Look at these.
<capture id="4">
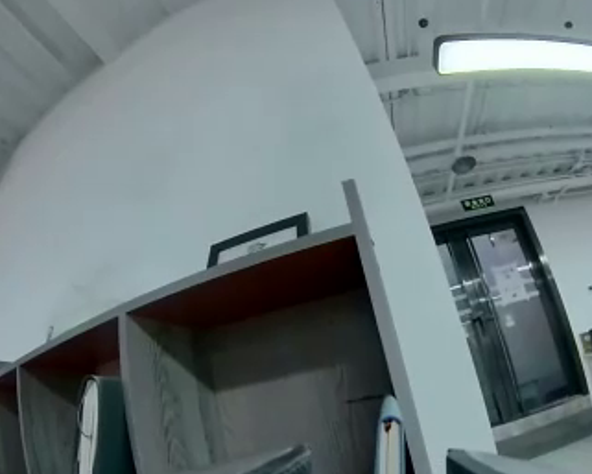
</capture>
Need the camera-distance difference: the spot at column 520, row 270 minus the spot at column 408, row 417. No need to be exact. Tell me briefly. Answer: Around 2.4 meters, I think.
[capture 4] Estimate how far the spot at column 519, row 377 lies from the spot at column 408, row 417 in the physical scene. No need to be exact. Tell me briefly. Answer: Approximately 3.2 meters.
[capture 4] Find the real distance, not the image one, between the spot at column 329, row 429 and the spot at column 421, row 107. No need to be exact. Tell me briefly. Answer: Just about 2.2 meters.
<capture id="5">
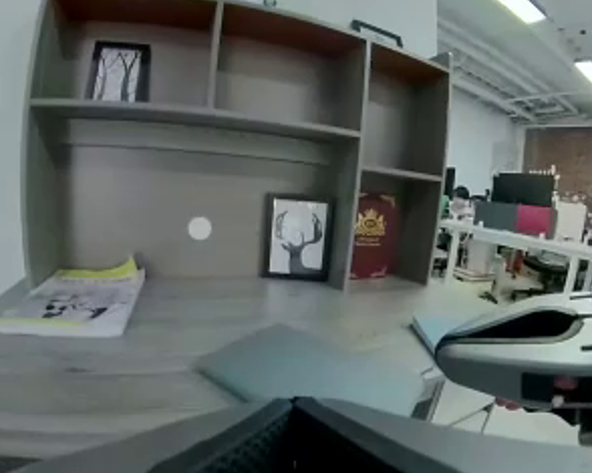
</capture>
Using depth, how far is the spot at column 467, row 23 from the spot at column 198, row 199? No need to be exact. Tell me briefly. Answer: About 3.5 meters.
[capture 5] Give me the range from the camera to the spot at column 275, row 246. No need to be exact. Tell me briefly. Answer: Roughly 0.7 meters from the viewpoint.
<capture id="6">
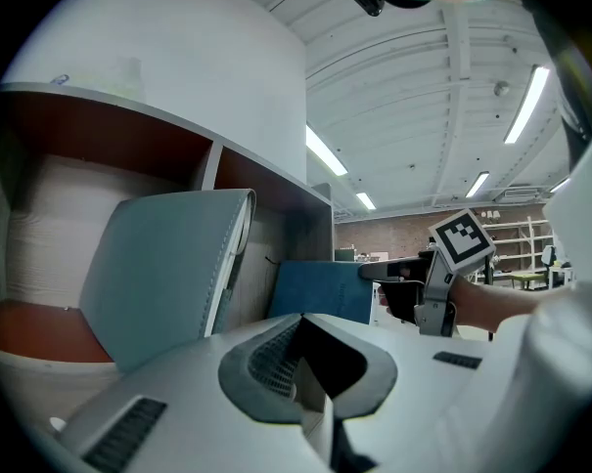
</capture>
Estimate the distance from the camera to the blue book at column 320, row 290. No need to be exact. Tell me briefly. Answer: Somewhere near 0.3 meters.
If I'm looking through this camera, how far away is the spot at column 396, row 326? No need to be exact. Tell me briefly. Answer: I'd say 1.9 meters.
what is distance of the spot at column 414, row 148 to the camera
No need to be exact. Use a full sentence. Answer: The camera is 1.8 meters from the spot at column 414, row 148.
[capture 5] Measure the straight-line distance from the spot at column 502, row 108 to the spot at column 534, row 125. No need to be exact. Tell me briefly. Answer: Just about 0.8 meters.
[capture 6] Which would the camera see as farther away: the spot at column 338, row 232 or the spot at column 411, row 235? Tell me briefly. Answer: I think the spot at column 338, row 232.
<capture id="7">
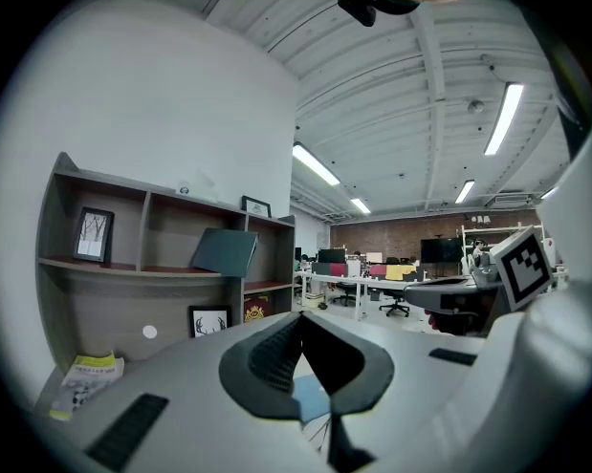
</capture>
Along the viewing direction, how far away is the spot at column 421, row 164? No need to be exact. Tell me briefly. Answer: Looks like 2.1 meters.
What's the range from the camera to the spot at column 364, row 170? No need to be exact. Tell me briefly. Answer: About 2.7 meters from the camera.
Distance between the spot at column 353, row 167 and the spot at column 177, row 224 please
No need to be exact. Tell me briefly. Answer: About 3.0 meters, straight-line.
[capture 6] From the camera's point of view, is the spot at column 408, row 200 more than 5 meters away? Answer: no
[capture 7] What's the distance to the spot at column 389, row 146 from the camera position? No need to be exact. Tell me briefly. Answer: Close to 1.9 meters.
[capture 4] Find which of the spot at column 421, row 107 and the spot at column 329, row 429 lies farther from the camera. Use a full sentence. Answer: The spot at column 421, row 107 is the more distant one.
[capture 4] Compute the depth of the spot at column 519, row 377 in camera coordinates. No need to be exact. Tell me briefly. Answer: Estimated at 2.0 meters.
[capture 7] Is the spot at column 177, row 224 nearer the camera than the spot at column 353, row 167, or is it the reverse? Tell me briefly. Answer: That's the spot at column 177, row 224.
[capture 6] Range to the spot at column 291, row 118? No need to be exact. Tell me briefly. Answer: Roughly 0.5 meters from the viewpoint.
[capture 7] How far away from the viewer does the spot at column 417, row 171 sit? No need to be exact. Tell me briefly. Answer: That's 2.3 meters.
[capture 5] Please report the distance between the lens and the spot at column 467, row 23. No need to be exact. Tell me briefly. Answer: Estimated at 2.6 meters.
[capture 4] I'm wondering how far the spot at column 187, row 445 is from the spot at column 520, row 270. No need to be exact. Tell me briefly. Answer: Best guess: 3.5 meters.
